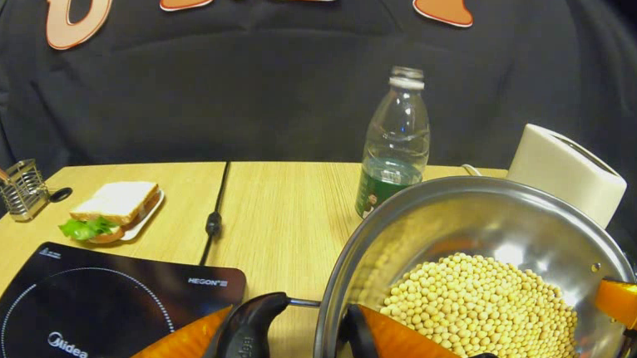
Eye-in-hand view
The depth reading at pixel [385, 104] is 23.6 centimetres.
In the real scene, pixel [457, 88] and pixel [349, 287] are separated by 56.3 centimetres, point to point.
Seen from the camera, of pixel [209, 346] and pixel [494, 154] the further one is pixel [494, 154].
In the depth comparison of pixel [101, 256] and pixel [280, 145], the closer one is pixel [101, 256].
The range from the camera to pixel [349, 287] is 13.2 centimetres.
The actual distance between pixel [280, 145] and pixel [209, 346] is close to 52.6 centimetres.
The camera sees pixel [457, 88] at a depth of 50.6 centimetres.
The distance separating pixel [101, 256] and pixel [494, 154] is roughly 83.2 centimetres.
